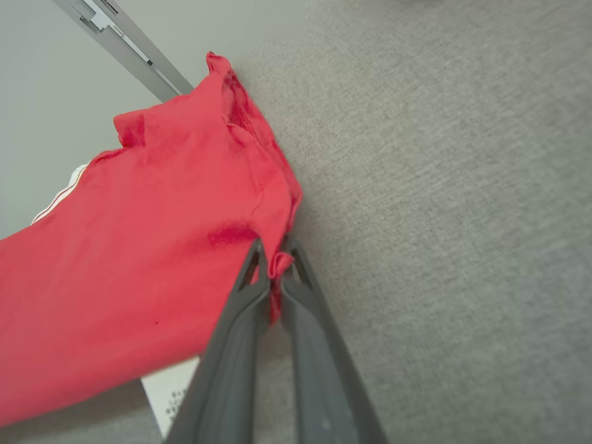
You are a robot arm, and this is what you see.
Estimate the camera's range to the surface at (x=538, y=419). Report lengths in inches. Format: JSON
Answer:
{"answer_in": 3.3}
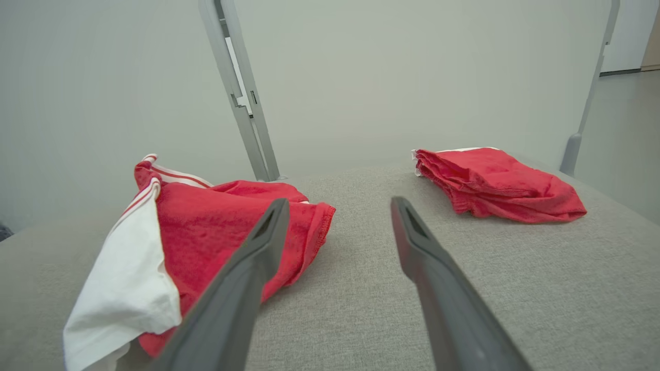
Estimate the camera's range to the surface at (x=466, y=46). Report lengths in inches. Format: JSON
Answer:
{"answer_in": 26.0}
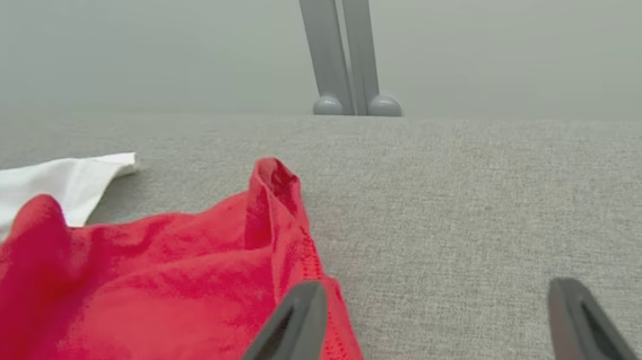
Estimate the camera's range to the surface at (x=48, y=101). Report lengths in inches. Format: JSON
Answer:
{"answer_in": 33.3}
